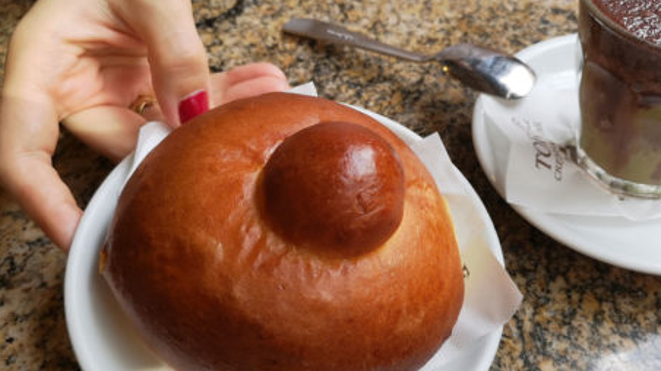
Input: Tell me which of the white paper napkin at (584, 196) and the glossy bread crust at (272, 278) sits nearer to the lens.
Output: The glossy bread crust is nearer.
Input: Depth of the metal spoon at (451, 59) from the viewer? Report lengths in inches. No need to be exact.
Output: The depth is 16 inches.
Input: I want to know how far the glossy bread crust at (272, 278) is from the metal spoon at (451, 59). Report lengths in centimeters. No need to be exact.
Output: About 19 centimeters, straight-line.
